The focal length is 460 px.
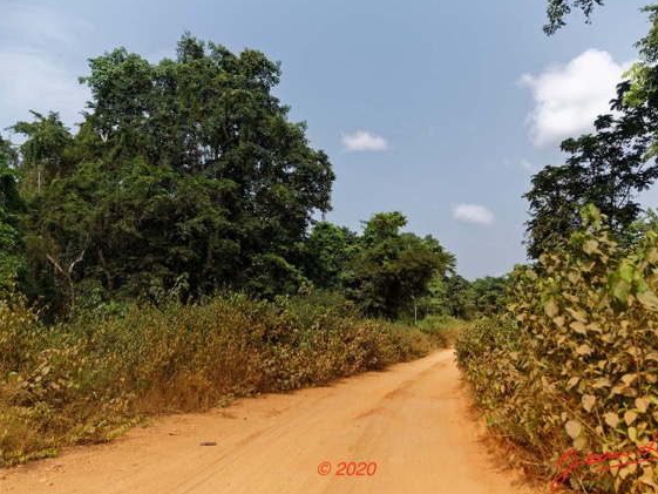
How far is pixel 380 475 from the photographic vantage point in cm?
409

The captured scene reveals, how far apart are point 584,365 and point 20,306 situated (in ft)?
21.1

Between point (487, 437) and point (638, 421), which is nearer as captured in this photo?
point (638, 421)

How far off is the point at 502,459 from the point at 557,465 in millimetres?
1298

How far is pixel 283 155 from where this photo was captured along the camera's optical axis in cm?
2108

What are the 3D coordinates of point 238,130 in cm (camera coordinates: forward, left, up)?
(2018, 396, 511)

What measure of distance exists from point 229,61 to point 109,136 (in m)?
6.59

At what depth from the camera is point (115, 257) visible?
716 inches

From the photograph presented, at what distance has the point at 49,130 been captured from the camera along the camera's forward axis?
2154 cm

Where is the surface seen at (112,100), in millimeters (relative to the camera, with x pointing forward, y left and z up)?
(21904, 10233, 6931)

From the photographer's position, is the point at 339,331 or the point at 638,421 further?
the point at 339,331

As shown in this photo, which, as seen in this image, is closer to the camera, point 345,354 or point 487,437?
point 487,437

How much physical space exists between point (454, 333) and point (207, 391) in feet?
80.8

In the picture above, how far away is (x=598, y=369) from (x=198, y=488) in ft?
10.5

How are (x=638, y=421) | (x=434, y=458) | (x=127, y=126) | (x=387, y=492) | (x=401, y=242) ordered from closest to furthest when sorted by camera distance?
1. (x=638, y=421)
2. (x=387, y=492)
3. (x=434, y=458)
4. (x=127, y=126)
5. (x=401, y=242)

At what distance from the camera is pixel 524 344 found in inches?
157

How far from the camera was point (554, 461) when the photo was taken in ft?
10.4

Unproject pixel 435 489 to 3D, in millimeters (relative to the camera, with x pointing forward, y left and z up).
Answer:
(3687, -873, -1981)

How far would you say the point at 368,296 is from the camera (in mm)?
24224

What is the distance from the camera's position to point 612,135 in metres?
10.9

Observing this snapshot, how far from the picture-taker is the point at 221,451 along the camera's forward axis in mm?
4932

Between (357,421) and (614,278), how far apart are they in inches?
191

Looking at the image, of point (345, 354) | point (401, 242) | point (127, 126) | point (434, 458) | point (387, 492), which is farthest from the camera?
point (401, 242)
